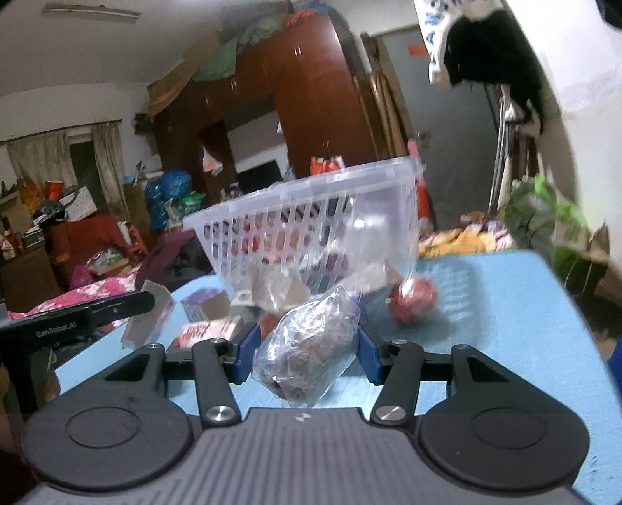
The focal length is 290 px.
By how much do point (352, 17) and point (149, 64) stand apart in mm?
2724

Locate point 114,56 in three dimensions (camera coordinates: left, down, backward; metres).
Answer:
(2.420, -2.541, -2.326)

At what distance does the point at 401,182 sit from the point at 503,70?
1.04 meters

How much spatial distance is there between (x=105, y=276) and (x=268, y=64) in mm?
2610

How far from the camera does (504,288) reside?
0.23 m

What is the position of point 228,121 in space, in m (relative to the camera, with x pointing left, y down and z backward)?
(0.875, -1.535, -2.885)

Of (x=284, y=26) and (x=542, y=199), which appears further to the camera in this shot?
(x=284, y=26)

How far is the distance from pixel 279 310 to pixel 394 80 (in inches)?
105.57

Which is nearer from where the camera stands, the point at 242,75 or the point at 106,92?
the point at 242,75

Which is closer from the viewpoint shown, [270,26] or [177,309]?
[177,309]

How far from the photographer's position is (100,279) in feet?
7.72

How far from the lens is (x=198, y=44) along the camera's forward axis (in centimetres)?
249.5

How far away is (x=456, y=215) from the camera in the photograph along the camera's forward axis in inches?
91.22

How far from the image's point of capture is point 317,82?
2.15 m

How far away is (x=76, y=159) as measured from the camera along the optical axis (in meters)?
2.67

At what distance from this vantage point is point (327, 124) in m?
2.27

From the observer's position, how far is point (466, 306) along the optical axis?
0.23m

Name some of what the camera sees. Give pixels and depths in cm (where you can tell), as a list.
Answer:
- translucent slotted basket [311,218]: 26.4 cm
- red wrapped ball [414,301]: 21.4 cm
- blue table [505,323]: 18.6 cm
- clear bag [307,346]
- purple box [204,307]
